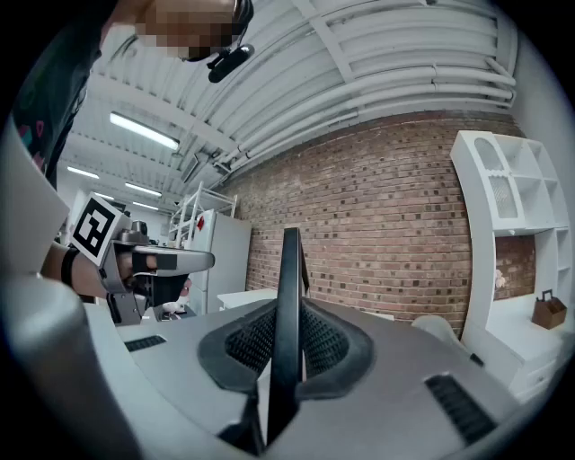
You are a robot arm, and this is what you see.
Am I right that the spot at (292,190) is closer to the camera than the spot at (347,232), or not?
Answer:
No
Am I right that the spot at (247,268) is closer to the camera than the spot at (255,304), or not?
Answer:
No
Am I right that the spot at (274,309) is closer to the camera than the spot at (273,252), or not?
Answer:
Yes
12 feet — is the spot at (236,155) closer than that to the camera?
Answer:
Yes
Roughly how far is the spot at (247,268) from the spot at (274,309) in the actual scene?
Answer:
That's roughly 6.1 feet.
